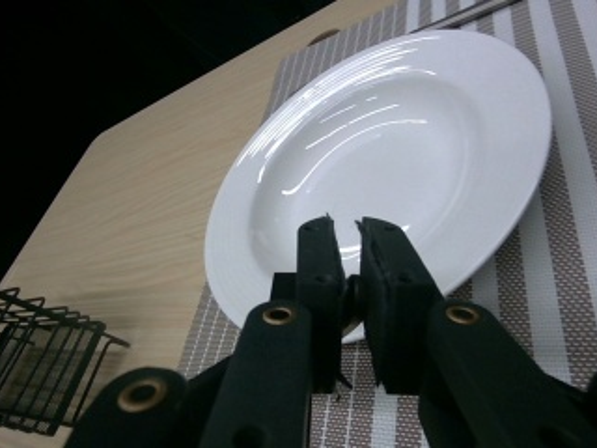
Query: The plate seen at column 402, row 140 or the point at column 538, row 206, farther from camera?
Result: The plate seen at column 402, row 140.
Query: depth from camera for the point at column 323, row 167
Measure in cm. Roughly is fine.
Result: 29 centimeters.
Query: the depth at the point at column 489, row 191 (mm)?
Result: 174 millimeters.
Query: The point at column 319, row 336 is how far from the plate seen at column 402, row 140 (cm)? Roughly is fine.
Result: 21 centimeters.
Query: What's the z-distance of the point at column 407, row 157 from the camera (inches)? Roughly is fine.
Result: 10 inches.
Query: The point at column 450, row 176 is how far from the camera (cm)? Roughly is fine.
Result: 22 centimeters.
